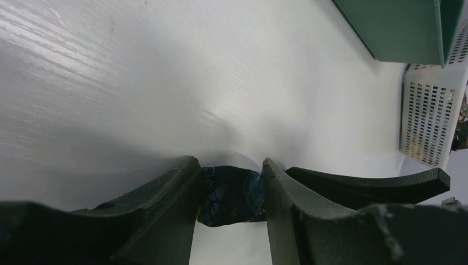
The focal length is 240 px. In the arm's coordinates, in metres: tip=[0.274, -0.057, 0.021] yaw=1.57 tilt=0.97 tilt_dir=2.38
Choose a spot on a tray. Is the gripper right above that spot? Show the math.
Tray: at (397, 28)
Where the gripper would land: (229, 161)
Error right in the picture ≈ 0.213 m
Error up in the picture ≈ 0.100 m
Picture right, in the arm's axes = (cos(yaw), sin(yaw)) = (cos(1.57), sin(1.57)) = (0.001, 1.000)
Picture up, in the arm's axes = (-sin(yaw), cos(yaw)) = (-1.000, 0.001)
Move = error right * picture right + error up * picture up = 0.213 * (0.001, 1.000) + 0.100 * (-1.000, 0.001) = (-0.100, 0.213) m
Goal = tip + move = (0.274, -0.057) + (-0.100, 0.213) = (0.174, 0.156) m
Length of the move = sqrt((-0.100)^2 + 0.213^2) = 0.235 m
Lined up (within 0.02 m)? 0.235 >= 0.02, so no
